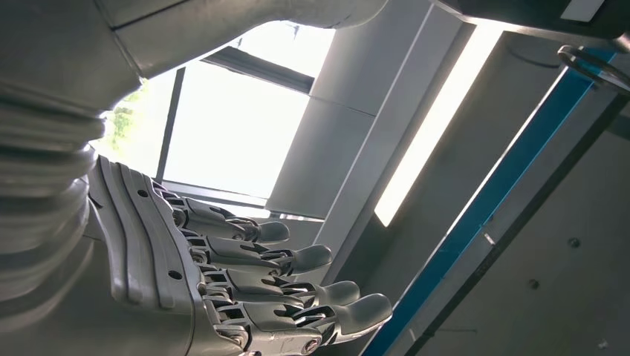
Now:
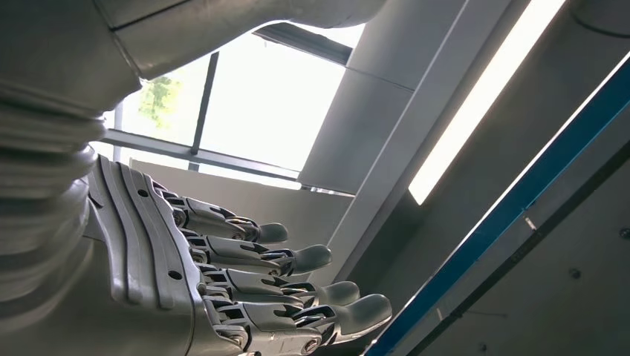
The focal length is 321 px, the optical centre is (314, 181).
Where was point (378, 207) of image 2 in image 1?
[347, 230]
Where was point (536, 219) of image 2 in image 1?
[493, 235]
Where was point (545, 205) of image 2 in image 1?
[500, 221]
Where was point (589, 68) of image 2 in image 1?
[527, 94]
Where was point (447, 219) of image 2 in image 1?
[414, 239]
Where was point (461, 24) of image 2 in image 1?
[414, 54]
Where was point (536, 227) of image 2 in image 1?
[494, 242]
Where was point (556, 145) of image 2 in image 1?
[505, 165]
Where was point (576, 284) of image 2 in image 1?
[535, 294]
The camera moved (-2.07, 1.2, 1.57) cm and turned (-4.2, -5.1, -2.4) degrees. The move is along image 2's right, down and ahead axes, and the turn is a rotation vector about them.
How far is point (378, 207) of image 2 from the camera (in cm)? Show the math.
Match in image 1: (347, 230)
Lens distortion: small
Corrected for the turn = (347, 230) rotated by (4.2, 5.1, 2.4) degrees = (374, 209)
Disparity in x = 374 - 378 = -4 px, too small to triangulate
Depth by eye ≈ 214.1 cm
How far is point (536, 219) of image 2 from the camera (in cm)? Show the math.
Match in image 1: (493, 235)
Lens distortion: small
Corrected for the turn = (493, 235) rotated by (4.2, 5.1, 2.4) degrees = (528, 222)
Disparity in x = 528 - 536 = -8 px, too small to triangulate
Depth by eye ≈ 129.9 cm
